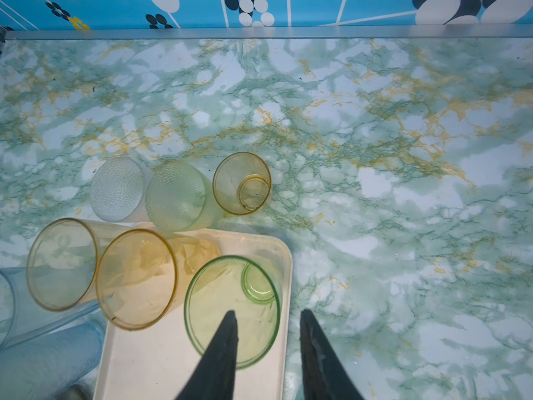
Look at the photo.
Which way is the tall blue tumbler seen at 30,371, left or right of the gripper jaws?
left
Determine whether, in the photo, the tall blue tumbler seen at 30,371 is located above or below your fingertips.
below
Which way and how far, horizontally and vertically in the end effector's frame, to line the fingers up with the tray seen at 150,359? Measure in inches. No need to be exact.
left by 6 inches; down by 10 inches
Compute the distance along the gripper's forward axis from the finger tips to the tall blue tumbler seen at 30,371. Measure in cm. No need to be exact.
about 8 centimeters
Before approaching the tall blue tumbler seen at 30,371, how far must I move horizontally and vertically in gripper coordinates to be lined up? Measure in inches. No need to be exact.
left by 10 inches; down by 8 inches
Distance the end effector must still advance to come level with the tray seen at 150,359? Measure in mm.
about 130 millimeters
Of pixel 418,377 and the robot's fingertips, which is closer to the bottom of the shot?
pixel 418,377
